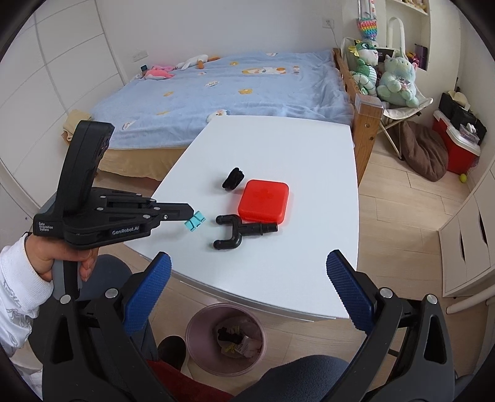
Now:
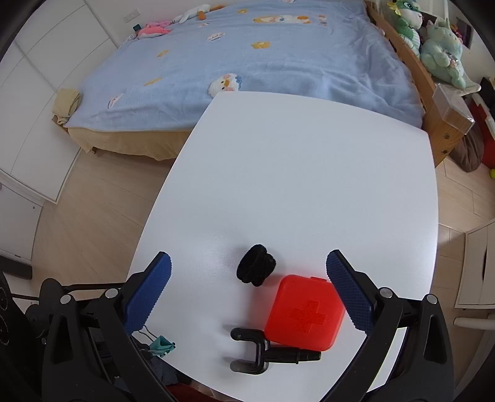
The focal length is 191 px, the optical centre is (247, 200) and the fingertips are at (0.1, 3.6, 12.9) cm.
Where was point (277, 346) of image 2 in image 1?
[247, 223]
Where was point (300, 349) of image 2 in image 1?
[262, 222]
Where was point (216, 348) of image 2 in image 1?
[206, 237]
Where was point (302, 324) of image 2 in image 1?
[260, 202]
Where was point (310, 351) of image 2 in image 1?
[269, 223]
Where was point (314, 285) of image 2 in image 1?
[265, 182]
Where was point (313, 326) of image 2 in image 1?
[267, 200]
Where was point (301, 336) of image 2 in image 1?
[260, 210]
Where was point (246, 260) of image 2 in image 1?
[228, 178]
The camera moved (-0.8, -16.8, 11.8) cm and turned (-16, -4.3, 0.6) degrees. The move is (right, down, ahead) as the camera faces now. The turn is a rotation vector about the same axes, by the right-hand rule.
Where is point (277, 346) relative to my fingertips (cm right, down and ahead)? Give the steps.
Match in image 1: (247, 223)
Lens distortion: too large to triangulate
Estimated depth ≈ 13.2 cm
Right of the camera ≈ 2.7 cm
Down from the camera ≈ 13.1 cm
Offset = (right, down, depth) - fingertips = (2.7, 13.1, 13.2) - (0.1, 3.6, 12.9) = (2.6, 9.5, 0.3) cm
Is that point where the fingertips would close? no
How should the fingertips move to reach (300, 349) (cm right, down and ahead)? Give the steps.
Match in image 1: (262, 222)
Lens distortion: too large to triangulate
Estimated depth ≈ 12.2 cm
Right of the camera ≈ 4.6 cm
Down from the camera ≈ 12.8 cm
Offset = (right, down, depth) - fingertips = (4.6, 12.8, 12.2) - (0.1, 3.6, 12.9) = (4.5, 9.2, -0.7) cm
Is that point where the fingertips would close? no
